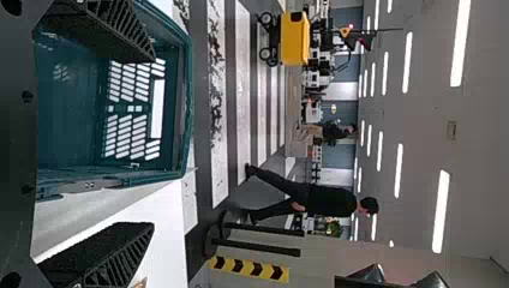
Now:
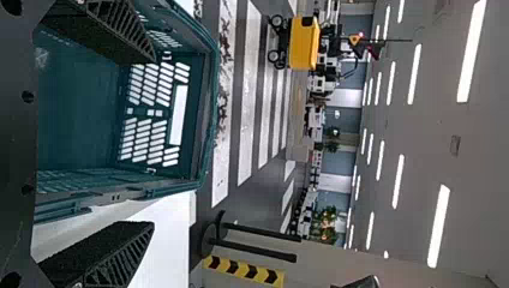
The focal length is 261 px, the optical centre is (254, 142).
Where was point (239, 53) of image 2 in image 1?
[230, 53]
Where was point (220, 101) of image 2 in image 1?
[214, 101]
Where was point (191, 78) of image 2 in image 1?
[167, 72]
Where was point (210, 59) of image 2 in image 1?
[184, 52]
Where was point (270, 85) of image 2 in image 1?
[264, 83]
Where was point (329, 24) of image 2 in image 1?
[319, 18]
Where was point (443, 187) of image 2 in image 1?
[443, 173]
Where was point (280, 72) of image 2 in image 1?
[273, 69]
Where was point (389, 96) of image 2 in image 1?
[384, 86]
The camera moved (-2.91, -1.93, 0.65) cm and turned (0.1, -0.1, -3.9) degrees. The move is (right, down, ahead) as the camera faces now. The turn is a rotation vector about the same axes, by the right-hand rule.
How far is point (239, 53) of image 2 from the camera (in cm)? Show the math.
Match in image 1: (230, 53)
Lens distortion: small
With the camera's turn undone = (230, 53) rotated by (-0.1, 0.1, 3.9) degrees = (237, 52)
Parallax in x = 237 − 239 = -2 px, too small to triangulate
Estimated depth ≈ 289.9 cm
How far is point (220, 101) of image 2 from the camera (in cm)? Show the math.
Match in image 1: (214, 101)
Lens distortion: small
With the camera's turn undone = (214, 101) rotated by (-0.1, 0.1, 3.9) degrees = (217, 99)
Parallax in x = 217 − 220 = -3 px, too small to triangulate
Estimated depth ≈ 255.1 cm
